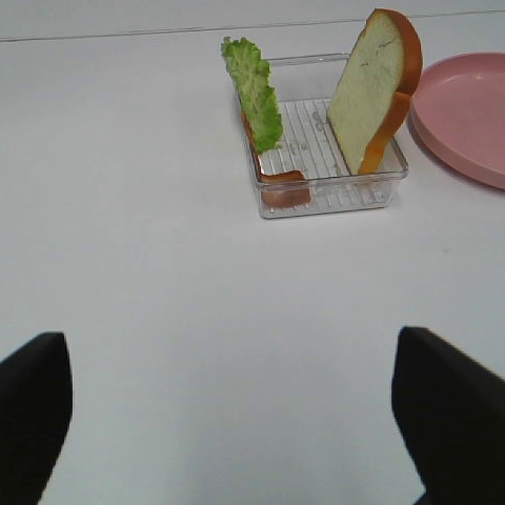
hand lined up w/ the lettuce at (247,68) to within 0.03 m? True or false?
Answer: False.
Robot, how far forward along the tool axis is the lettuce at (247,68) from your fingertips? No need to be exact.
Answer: Close to 0.43 m.
